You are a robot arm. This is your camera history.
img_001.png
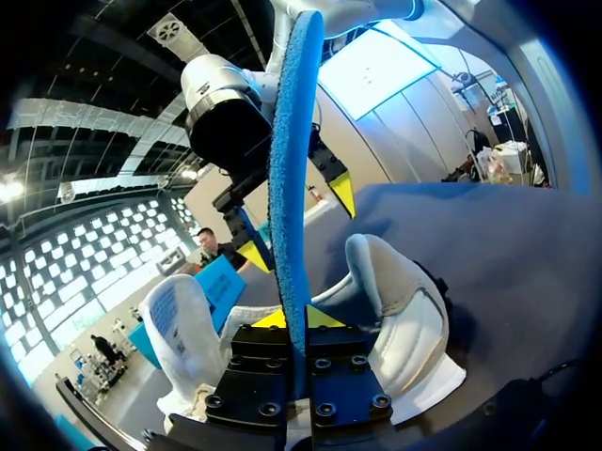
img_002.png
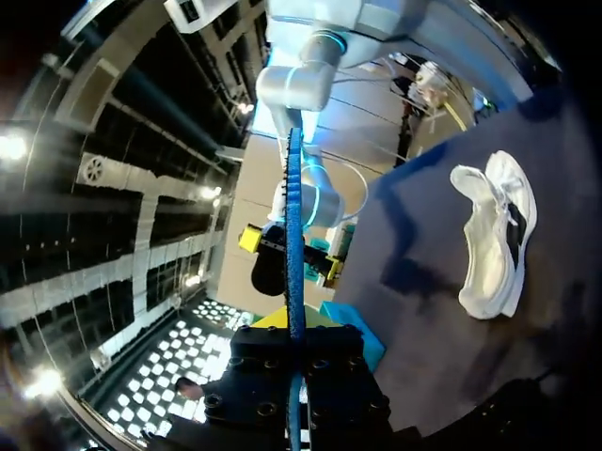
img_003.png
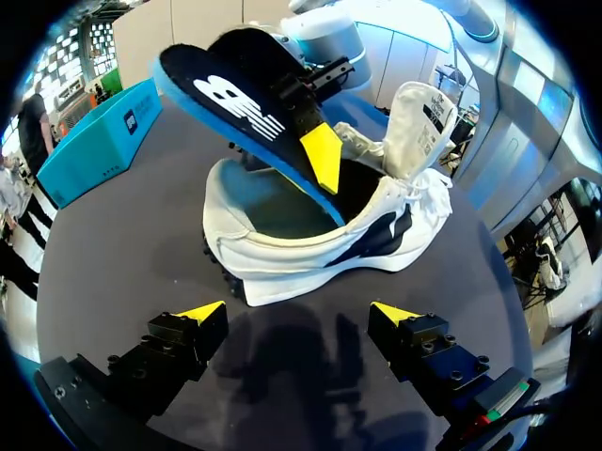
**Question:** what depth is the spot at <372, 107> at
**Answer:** 0.47 m

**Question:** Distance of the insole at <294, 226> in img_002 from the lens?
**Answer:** 0.09 m

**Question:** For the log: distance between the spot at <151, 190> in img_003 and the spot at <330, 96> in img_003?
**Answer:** 0.29 m

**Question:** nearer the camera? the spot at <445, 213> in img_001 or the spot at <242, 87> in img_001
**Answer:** the spot at <242, 87> in img_001

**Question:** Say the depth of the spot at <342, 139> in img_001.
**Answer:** 1.87 m

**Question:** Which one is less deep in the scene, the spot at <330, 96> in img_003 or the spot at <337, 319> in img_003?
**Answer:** the spot at <330, 96> in img_003

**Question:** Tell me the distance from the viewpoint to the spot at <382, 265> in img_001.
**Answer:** 0.09 m

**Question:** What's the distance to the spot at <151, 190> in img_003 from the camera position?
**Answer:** 0.25 m

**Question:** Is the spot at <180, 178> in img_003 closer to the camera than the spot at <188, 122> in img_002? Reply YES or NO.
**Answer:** YES

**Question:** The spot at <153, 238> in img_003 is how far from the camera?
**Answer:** 0.21 m

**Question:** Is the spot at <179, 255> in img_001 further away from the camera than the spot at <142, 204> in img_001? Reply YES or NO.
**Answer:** NO

